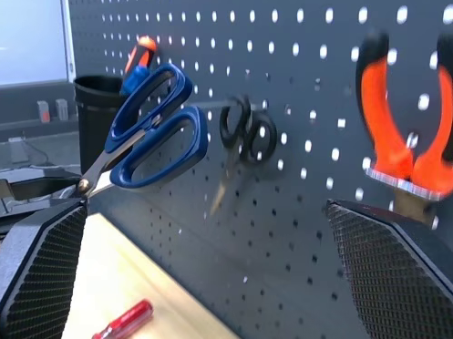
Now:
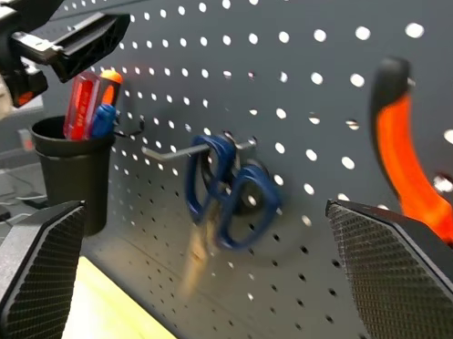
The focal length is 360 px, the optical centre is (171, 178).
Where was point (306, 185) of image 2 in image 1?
[307, 142]
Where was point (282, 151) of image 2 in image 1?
[288, 112]
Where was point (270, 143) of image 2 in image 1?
[279, 105]
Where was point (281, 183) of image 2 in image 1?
[285, 142]
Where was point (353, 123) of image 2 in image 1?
[348, 89]
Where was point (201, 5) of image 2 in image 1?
out of view
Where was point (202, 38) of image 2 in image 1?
[230, 13]
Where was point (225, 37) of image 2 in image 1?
[249, 13]
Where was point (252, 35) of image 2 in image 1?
[272, 13]
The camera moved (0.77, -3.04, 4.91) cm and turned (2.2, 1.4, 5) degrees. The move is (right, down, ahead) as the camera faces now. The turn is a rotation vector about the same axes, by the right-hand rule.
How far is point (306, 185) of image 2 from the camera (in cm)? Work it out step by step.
Same point in image 1: (307, 142)
Lens distortion: small
With the camera's turn undone = (307, 142) rotated by (-2.2, -1.4, -5) degrees = (294, 145)
Shift in y = 145 - 185 = -40 px
Pixels from centre = 145 - 178 = -33 px
Depth = (focal length * move down - pixels from centre * move ahead) / shift = (360 * (-3.04) - (-33) * 4.91) / (-40) = (-1094.4 - (-162.03)) / (-40) = -932.37 / (-40) = 23.3 cm
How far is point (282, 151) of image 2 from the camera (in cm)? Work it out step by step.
Same point in image 1: (288, 112)
Lens distortion: small
With the camera's turn undone = (288, 112) rotated by (-2.2, -1.4, -5) degrees = (272, 117)
Shift in y = 117 - 151 = -34 px
Pixels from centre = 117 - 178 = -61 px
Depth = (focal length * move down - pixels from centre * move ahead) / shift = (360 * (-3.04) - (-61) * 4.91) / (-34) = (-1094.4 - (-299.51)) / (-34) = -794.89 / (-34) = 23.4 cm
